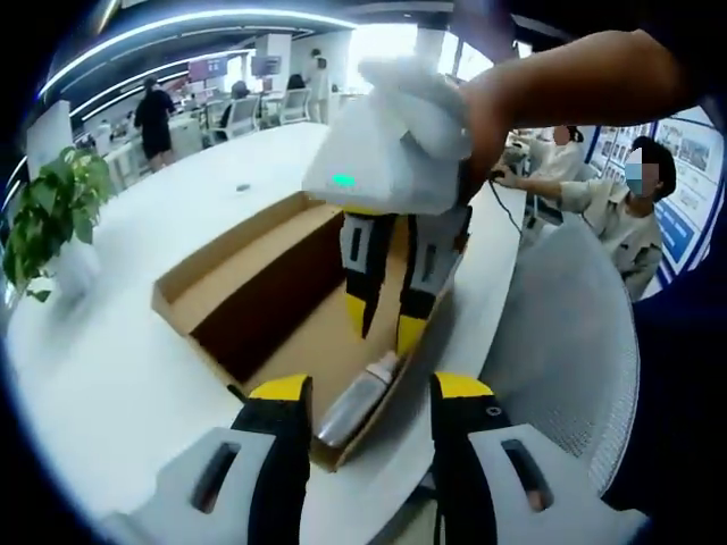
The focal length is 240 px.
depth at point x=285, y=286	9.7 inches.
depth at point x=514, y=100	4.5 inches.
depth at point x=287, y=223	15.4 inches.
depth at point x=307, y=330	10.4 inches.
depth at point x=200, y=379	7.8 inches.
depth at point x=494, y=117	4.7 inches.
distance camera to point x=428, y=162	3.5 inches.
